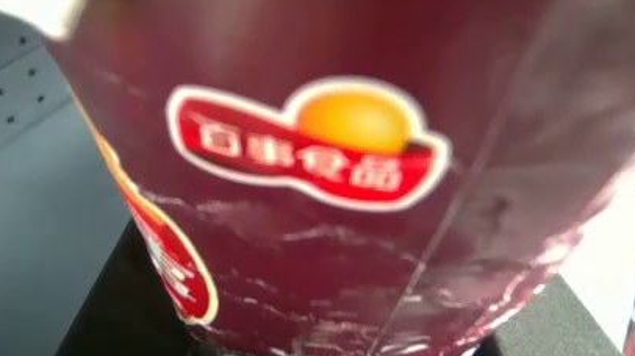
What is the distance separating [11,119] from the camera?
0.32 m

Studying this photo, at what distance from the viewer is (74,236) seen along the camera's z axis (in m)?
0.29

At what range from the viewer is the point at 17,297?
26.1cm

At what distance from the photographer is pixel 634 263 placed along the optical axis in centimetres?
52.9

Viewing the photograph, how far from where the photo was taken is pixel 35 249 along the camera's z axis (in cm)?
27.9

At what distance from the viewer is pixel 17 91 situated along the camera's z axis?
0.31 metres

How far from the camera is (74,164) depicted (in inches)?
12.59

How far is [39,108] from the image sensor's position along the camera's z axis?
332mm

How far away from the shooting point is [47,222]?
0.955ft

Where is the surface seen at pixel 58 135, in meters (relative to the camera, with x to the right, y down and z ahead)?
(-0.175, -0.029, 0.332)
